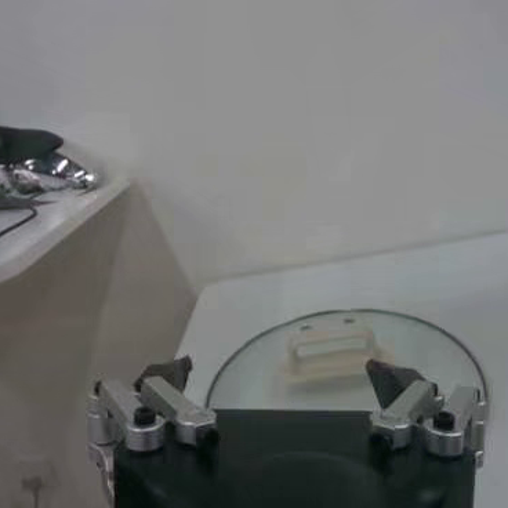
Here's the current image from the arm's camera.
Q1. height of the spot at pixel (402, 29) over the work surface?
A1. It's 12.3 in up.

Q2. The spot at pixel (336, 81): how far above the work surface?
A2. It's 10.5 in up.

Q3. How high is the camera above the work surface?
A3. The camera is at 13.0 in.

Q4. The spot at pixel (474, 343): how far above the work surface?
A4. Its height is 0.0 in.

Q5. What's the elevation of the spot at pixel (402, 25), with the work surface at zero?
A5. Its height is 12.5 in.

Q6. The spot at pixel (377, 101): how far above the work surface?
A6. It's 9.0 in up.

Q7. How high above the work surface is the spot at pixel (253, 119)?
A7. Its height is 9.5 in.

